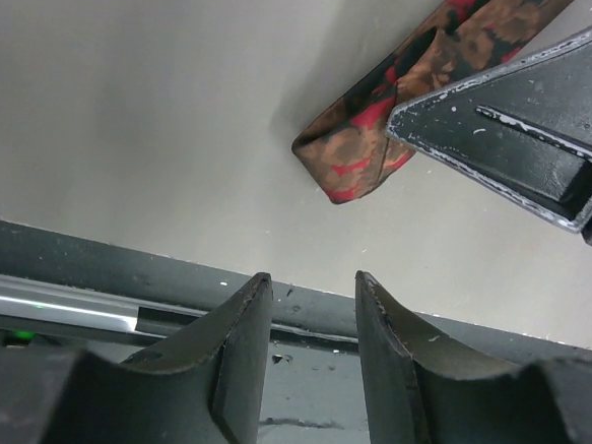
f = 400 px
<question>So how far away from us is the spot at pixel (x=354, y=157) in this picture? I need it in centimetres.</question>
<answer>17.9 cm</answer>
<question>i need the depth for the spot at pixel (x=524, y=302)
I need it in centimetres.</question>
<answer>29.9 cm</answer>
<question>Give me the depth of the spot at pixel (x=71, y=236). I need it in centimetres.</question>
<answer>19.4 cm</answer>
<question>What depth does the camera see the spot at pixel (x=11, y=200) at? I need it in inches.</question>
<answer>7.2 in</answer>
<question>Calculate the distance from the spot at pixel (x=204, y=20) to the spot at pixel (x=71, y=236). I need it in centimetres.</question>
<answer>11.9 cm</answer>
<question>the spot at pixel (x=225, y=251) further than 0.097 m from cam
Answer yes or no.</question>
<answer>yes</answer>
